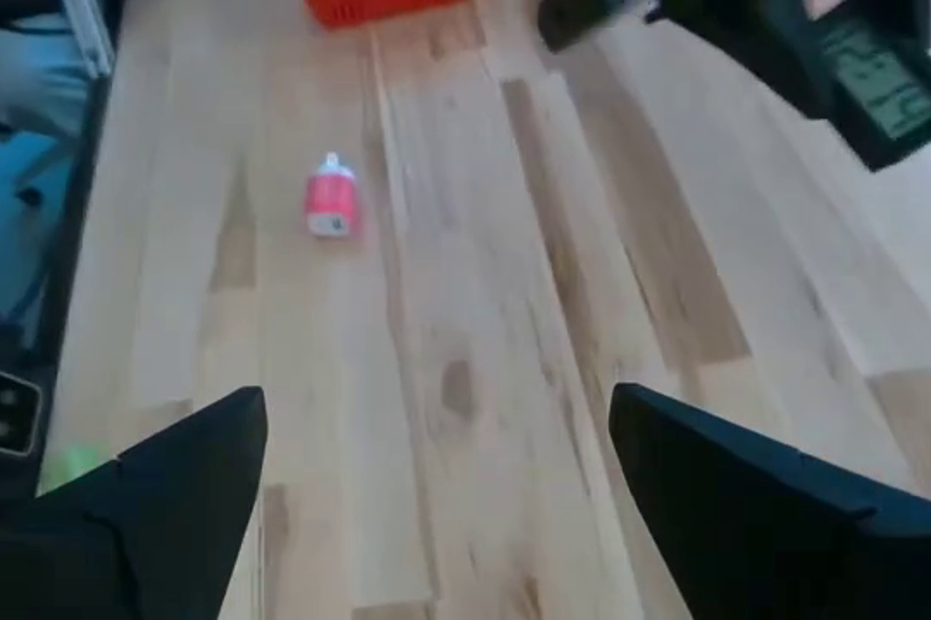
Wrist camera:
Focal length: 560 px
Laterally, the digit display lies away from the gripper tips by 17.7 cm to the right.
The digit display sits 21.2 cm from the camera.
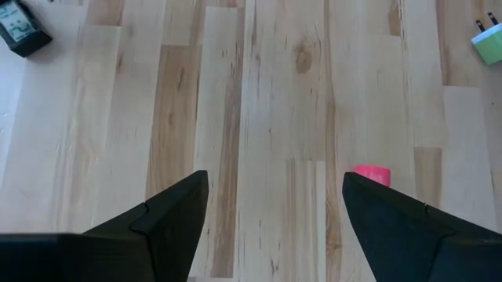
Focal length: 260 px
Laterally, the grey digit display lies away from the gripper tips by 24.9 cm to the left.
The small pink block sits 22.8 cm from the camera.
